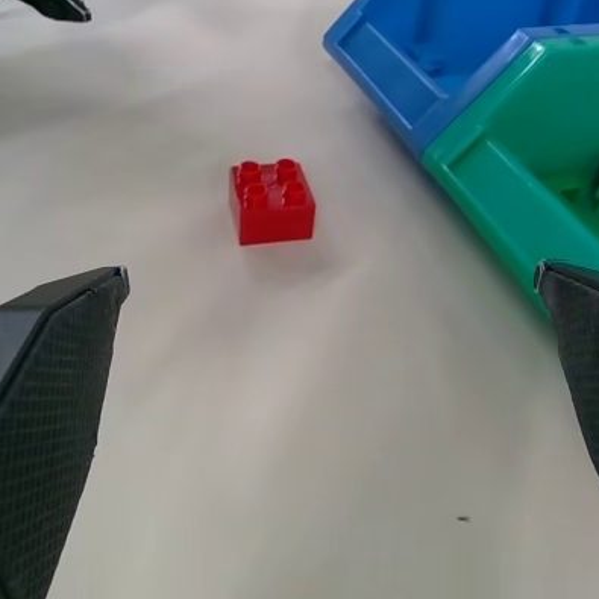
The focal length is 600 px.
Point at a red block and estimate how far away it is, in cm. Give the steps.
Position in the image: (273, 205)
Endpoints: (230, 204), (312, 196)
Size in the image = √((312 - 230)² + (204 - 196)²) = 82 px
Actual size ≈ 3.4 cm
Depth = focal length · actual size / size in the image = 600 · 3.4 / 82 = 24.9 cm
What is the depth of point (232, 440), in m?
0.186
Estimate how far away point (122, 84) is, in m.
0.347
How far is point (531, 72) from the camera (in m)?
0.241
